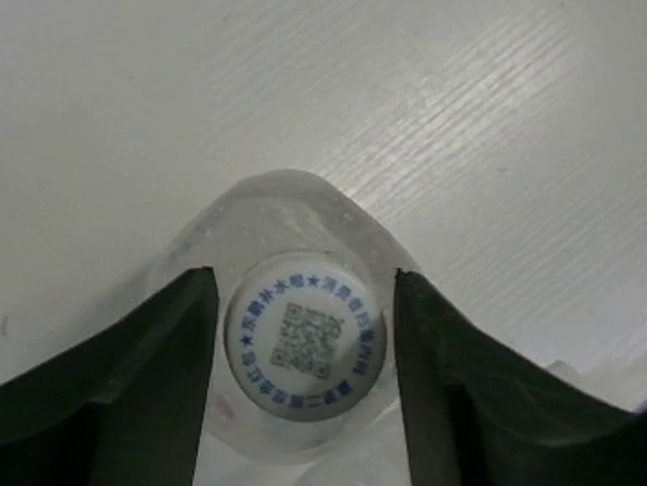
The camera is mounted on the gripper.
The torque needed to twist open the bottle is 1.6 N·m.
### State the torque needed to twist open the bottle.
The torque needed to twist open the bottle is 1.6 N·m.

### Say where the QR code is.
The QR code is on top of the round white cap.

### At what distance from the camera does the white cap at x=308, y=338 appear? Answer in a sentence.
The distance between the camera and the white cap at x=308, y=338 comes out to 12.8 cm.

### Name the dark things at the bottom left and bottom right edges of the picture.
Black gripper fingers

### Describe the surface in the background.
A pale, whitish surface with fine grain lines

### Distance from camera to the spot at pixel x=646, y=371 minus distance to the spot at pixel x=493, y=386: what is it? Answer in a sentence.
Along the optical axis, the spot at pixel x=646, y=371 is offset behind the spot at pixel x=493, y=386 by 25.4 cm.

### What distance separates the spot at pixel x=52, y=345 from the camera? Answer in a sentence.
The spot at pixel x=52, y=345 is at a depth of 30.9 cm.

